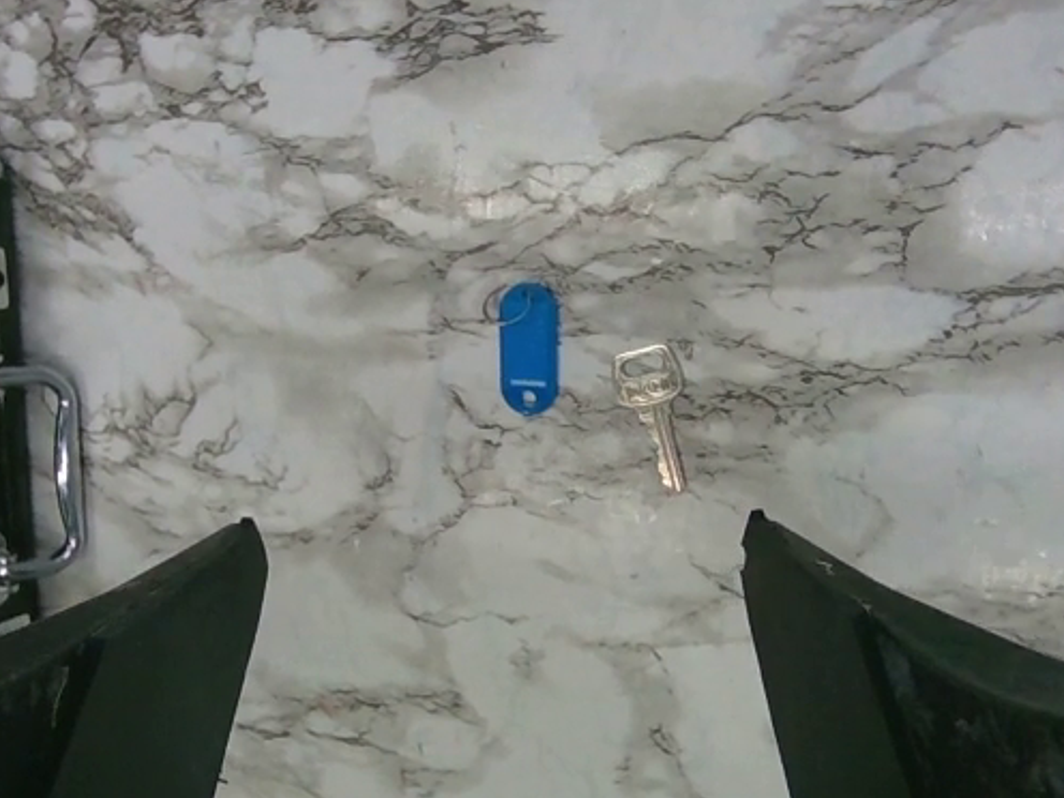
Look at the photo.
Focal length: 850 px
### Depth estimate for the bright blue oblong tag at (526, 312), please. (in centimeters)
The depth is 31.1 cm.

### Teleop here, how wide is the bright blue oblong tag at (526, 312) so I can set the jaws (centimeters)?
That'd be about 2.1 cm.

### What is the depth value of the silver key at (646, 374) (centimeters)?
Maybe 30.2 cm.

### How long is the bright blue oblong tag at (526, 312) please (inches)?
I'd guess 1.9 in.

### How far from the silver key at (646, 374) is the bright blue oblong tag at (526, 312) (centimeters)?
Just about 5.0 cm.

